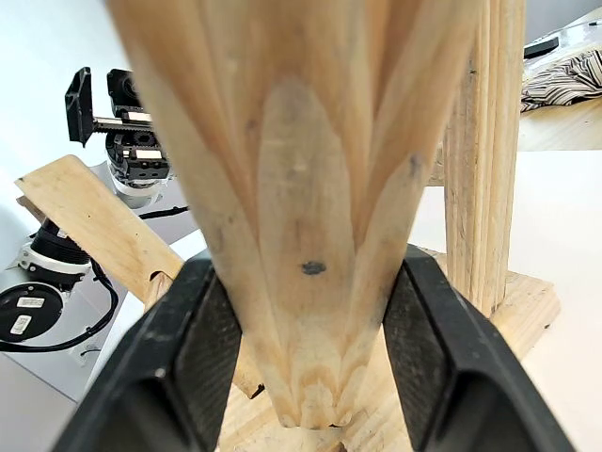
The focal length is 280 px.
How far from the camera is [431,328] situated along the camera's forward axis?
0.186 feet

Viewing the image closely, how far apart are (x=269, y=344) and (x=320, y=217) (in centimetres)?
4.7

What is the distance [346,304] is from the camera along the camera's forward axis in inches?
2.87

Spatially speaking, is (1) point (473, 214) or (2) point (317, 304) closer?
(2) point (317, 304)

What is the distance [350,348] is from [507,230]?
0.445 feet

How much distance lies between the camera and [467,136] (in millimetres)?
133

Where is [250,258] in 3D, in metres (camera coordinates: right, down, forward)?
(-0.012, 0.005, 0.063)

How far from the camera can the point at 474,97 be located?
0.123 metres

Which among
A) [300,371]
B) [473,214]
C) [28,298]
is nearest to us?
[300,371]

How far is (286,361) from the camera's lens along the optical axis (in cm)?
9.2

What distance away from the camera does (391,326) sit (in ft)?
0.253

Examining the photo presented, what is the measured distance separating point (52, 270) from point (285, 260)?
0.353m

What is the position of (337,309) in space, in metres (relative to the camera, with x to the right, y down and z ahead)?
(0.008, 0.019, 0.073)

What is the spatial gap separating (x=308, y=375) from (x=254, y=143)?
3.13 inches

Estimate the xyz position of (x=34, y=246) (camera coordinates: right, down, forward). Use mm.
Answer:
(-274, 10, 287)

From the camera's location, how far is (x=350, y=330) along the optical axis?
8.2 cm

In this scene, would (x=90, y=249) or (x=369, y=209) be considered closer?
(x=369, y=209)

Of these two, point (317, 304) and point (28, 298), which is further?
point (28, 298)

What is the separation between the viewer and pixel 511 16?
0.369 ft

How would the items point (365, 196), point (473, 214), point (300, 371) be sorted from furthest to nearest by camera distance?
point (473, 214) > point (300, 371) > point (365, 196)

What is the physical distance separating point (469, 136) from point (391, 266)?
10.1 cm

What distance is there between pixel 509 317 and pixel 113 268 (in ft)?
0.821

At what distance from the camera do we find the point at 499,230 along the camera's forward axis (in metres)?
0.164
